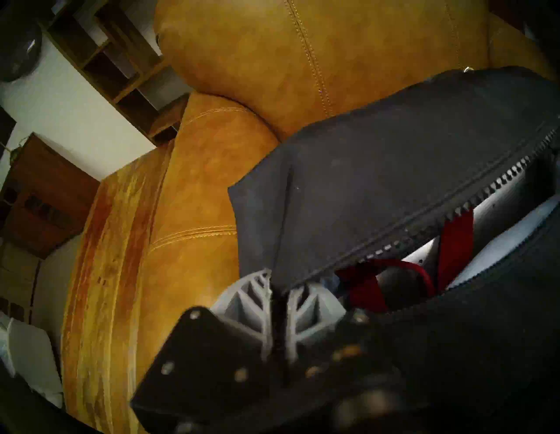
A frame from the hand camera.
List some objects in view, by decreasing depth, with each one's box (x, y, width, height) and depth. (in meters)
1. wooden shelf: [147, 94, 42, 44]; 1.306 m
2. wooden shelf: [84, 51, 43, 49]; 1.018 m
3. wooden shelf: [113, 56, 56, 47]; 0.984 m
4. brown leather sofa: [136, 0, 418, 381]; 0.367 m

